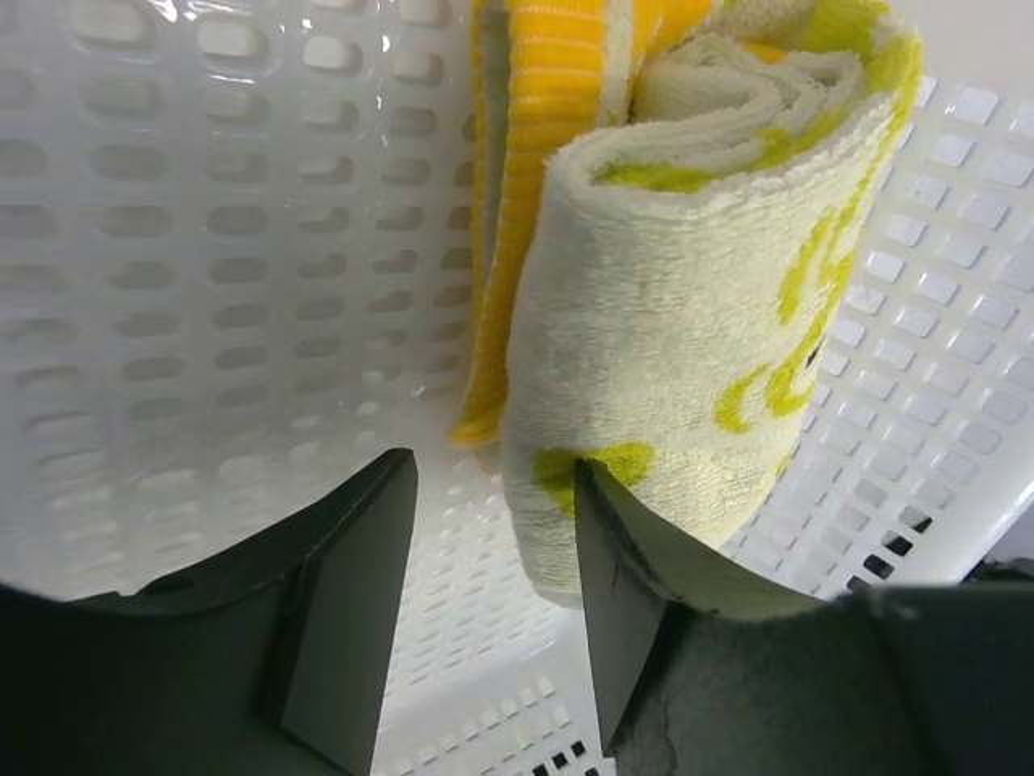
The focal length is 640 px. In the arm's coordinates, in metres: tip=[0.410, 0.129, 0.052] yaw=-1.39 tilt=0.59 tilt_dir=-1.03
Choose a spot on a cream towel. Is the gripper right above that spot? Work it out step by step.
Cream towel: at (687, 265)
Going straight down, the gripper lands at: (463, 432)
Offset right in the picture ≈ 0.023 m
Offset up in the picture ≈ 0.059 m
Picture right, in the arm's axes = (cos(yaw), sin(yaw)) = (cos(-1.39), sin(-1.39)) = (0.180, -0.984)
Picture up, in the arm's axes = (-sin(yaw), cos(yaw)) = (0.984, 0.180)
Move = offset right × picture right + offset up × picture up = 0.023 × (0.180, -0.984) + 0.059 × (0.984, 0.180) = (0.062, -0.012) m
Target = tip + move = (0.410, 0.129) + (0.062, -0.012) = (0.472, 0.117) m
Length of the move = √(0.062² + (-0.012)²) = 0.063 m
Lined up (within 0.02 m)? 0.063 ≥ 0.02, so no
